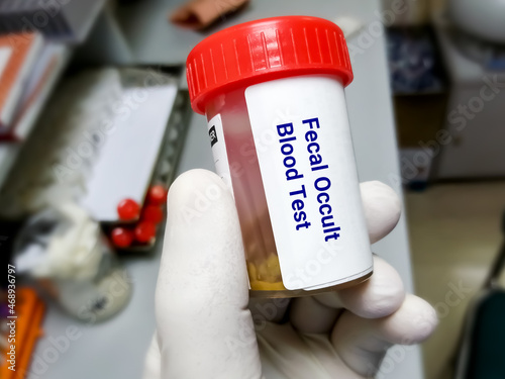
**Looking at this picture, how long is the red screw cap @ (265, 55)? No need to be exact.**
Approx. 0.04 m.

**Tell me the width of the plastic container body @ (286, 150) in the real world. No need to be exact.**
Approx. 0.04 m.

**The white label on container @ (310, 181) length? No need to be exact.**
Approx. 0.06 m.

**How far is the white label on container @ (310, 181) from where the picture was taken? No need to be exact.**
Approx. 0.16 m.

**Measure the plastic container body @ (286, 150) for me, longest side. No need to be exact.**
Approx. 0.07 m.

